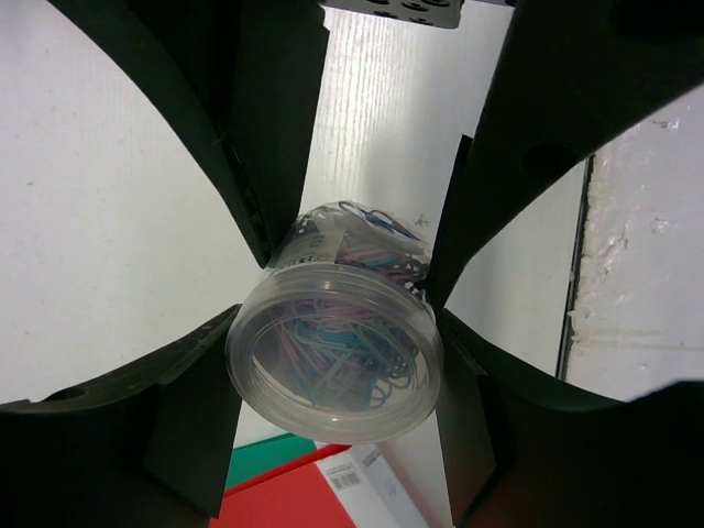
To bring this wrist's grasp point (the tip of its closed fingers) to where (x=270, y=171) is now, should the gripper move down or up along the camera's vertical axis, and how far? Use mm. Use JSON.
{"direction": "up", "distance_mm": 41}

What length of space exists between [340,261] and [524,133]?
0.196ft

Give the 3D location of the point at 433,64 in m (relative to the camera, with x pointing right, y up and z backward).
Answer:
(0.057, 0.148, -0.307)

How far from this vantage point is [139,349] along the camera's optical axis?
370 millimetres

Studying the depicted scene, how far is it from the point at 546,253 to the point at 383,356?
10.05 inches

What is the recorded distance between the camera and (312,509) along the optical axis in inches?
13.92

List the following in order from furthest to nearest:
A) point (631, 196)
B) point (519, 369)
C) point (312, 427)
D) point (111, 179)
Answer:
point (111, 179) > point (631, 196) > point (312, 427) > point (519, 369)

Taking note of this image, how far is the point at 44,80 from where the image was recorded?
0.34m

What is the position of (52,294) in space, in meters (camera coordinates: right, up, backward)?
(-0.263, -0.021, -0.369)

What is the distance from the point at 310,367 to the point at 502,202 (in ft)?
0.22

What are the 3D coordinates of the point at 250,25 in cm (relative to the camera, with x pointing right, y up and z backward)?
(-2.0, 4.6, -8.1)

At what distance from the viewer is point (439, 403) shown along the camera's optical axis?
0.12 metres

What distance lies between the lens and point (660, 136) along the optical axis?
11.88 inches

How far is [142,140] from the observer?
0.34 m

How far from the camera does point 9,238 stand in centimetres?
36.3

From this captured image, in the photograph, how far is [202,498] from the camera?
101 millimetres

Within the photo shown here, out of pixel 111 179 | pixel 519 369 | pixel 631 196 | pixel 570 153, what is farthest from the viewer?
pixel 111 179

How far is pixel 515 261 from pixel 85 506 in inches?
12.33

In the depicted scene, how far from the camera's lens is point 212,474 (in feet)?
0.36

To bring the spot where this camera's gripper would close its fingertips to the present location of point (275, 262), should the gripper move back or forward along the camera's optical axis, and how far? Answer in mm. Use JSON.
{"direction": "back", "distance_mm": 28}

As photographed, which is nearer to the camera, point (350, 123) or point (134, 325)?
point (350, 123)

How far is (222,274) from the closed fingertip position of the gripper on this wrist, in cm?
22.6

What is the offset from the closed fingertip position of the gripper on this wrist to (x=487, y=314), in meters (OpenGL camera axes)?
(0.110, -0.018, -0.187)

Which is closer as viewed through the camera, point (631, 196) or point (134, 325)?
point (631, 196)

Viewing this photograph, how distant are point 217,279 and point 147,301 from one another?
0.07 m

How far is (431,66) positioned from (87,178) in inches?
11.24

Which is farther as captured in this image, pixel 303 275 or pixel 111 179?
pixel 111 179
